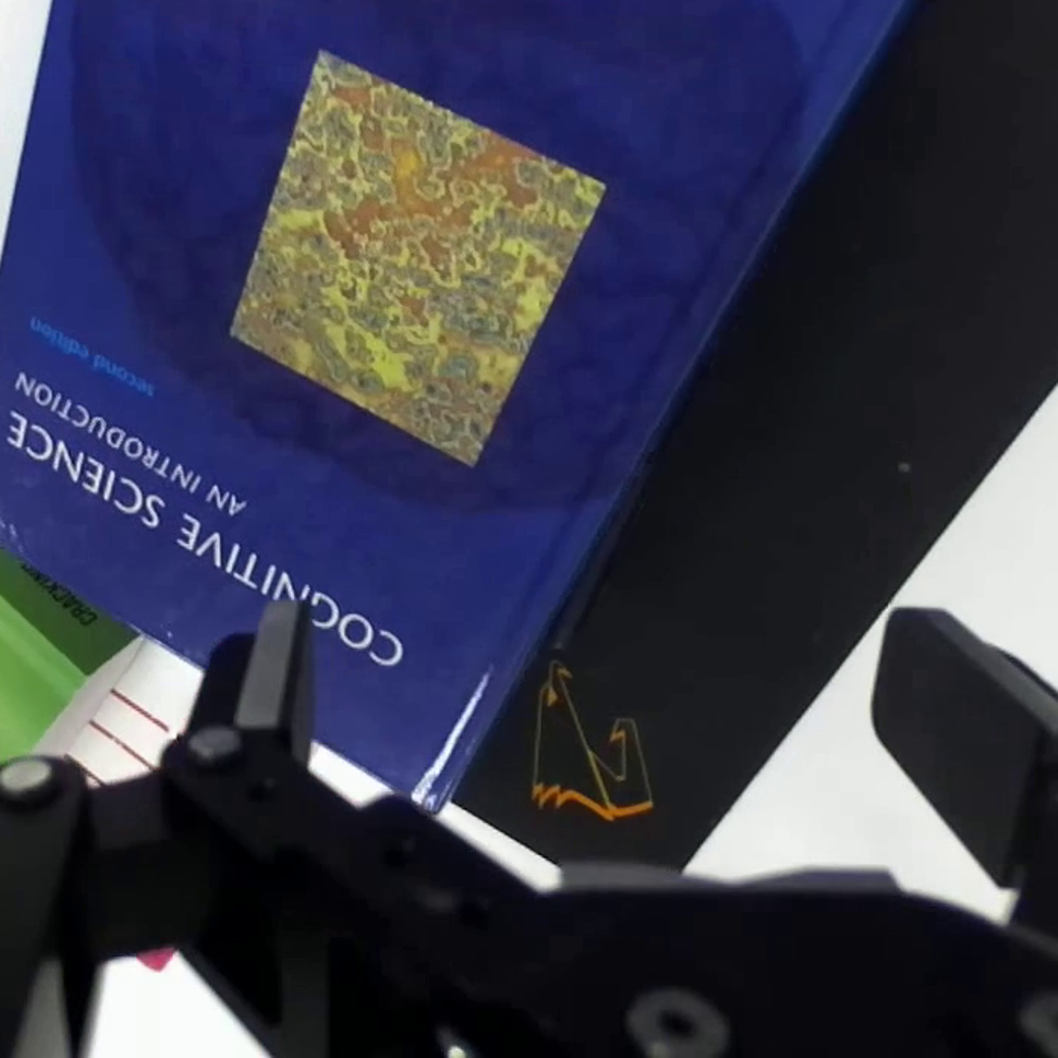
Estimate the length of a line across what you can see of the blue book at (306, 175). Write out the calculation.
True size: about 18.3 cm
Opposite edges: (48, 27), (681, 390)
Apparent size = sqrt((681 - 48)^2 + (390 - 27)^2) = 730 px
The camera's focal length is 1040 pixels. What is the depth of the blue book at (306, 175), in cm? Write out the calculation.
Depth = focal length * true size / apparent size = 1040 * 18.3 / 730 = 26.1 cm
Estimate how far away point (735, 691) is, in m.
0.351
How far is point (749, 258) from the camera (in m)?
0.226
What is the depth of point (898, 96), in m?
0.274
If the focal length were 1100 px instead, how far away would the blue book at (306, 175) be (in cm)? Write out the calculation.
Depth = focal length * true size / apparent size = 1100 * 18.3 / 730 = 27.6 cm
